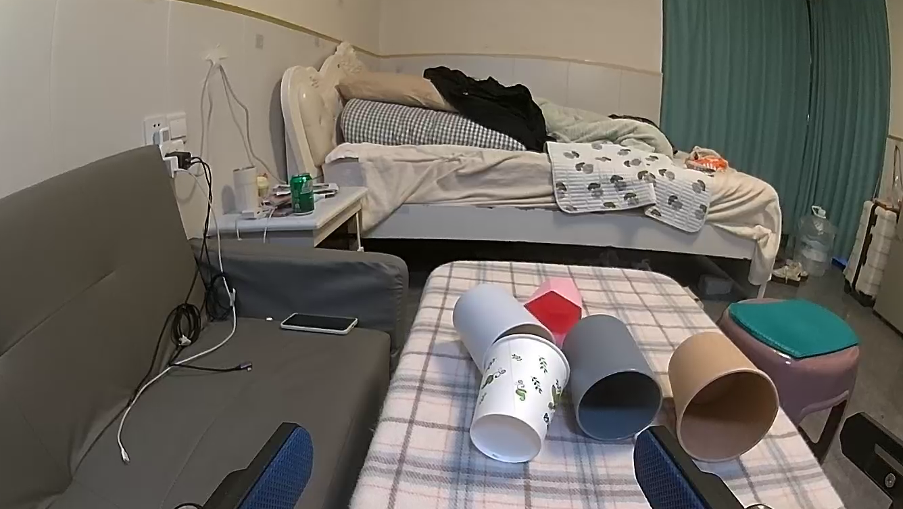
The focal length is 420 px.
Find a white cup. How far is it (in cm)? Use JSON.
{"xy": [526, 373], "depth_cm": 29.6}
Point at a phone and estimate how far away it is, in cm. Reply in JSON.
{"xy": [301, 321], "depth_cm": 85.9}
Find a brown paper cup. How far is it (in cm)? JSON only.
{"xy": [725, 400], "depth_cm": 32.5}
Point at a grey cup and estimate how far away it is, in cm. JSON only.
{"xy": [616, 397], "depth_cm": 35.1}
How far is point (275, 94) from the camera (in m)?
1.31
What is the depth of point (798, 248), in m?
2.19
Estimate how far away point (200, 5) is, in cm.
76.2
